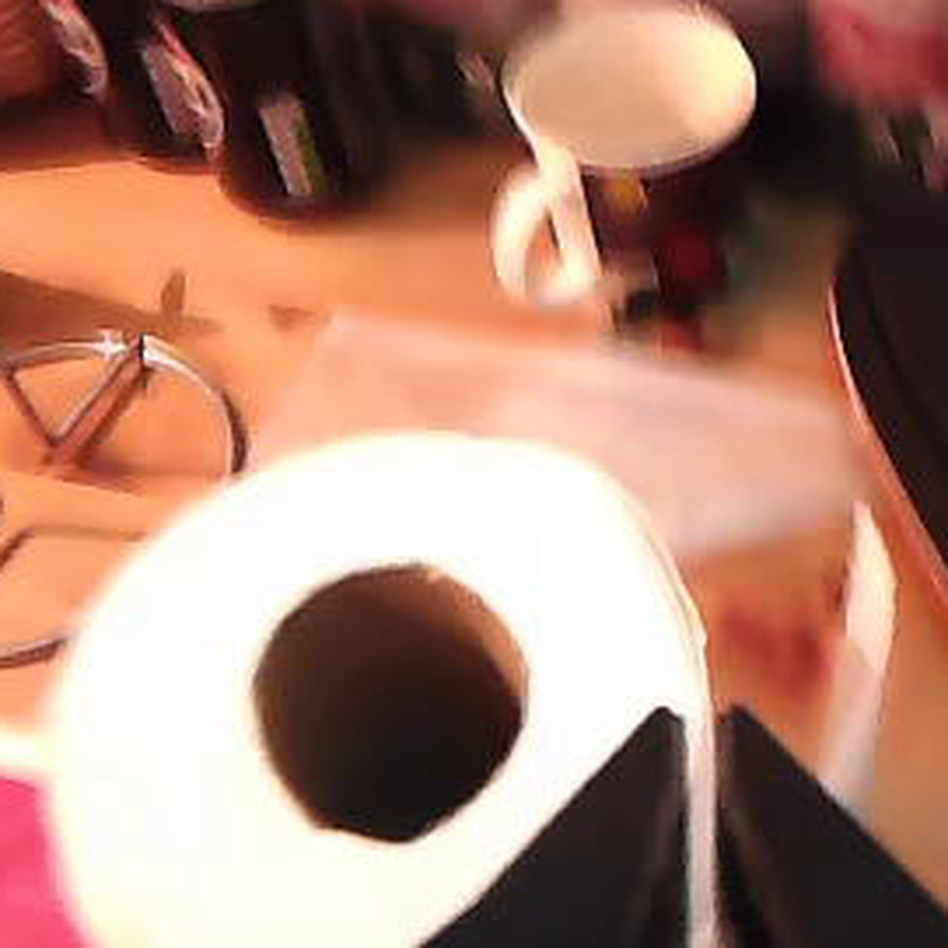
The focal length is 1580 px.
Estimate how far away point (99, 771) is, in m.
0.22
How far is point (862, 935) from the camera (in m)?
0.09
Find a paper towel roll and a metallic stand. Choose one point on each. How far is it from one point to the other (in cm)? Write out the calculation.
Paper towel roll: pixel (344, 687), depth ≈ 24.6 cm
Metallic stand: pixel (134, 362), depth ≈ 57.4 cm
Gap in the image plane ≈ 15.7 cm
Depth gap = 57.4 − 24.6 = 32.8 cm
Total distance = √(gap in the image plane² + depth gap²) = √(15.7² + 32.8²) = 36.4 cm
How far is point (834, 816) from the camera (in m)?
0.11
